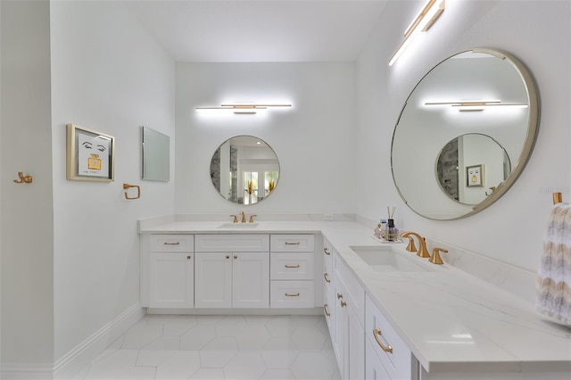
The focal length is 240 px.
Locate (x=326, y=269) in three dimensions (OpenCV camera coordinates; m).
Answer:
(0.37, 0.73, 2.21)

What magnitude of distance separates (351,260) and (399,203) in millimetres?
818

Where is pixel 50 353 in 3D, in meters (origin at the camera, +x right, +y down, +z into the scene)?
(-1.44, 1.00, 1.49)

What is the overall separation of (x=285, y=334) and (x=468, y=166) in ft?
6.15

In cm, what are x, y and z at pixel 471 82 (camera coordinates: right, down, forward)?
(86, -50, 112)

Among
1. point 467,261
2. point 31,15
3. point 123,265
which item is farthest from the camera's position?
point 123,265

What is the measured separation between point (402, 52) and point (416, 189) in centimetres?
102

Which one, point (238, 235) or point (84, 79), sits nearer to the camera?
point (84, 79)

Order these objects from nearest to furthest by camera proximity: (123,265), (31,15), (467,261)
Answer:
(467,261) → (31,15) → (123,265)

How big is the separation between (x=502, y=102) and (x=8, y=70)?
2.64 metres

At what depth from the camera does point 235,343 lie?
1.98 metres

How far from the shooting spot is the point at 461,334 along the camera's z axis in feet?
2.17

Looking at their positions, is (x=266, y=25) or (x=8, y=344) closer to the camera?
(x=8, y=344)

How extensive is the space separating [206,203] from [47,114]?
1.75 metres

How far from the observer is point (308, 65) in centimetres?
303

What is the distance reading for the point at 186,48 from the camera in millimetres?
2752

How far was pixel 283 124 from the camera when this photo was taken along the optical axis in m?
3.03

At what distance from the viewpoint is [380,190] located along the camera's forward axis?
7.44 feet

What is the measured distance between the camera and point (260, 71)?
3016 mm

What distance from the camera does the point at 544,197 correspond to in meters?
0.83

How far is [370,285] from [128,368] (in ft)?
6.04

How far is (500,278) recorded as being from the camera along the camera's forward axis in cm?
98

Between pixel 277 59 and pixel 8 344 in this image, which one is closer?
pixel 8 344
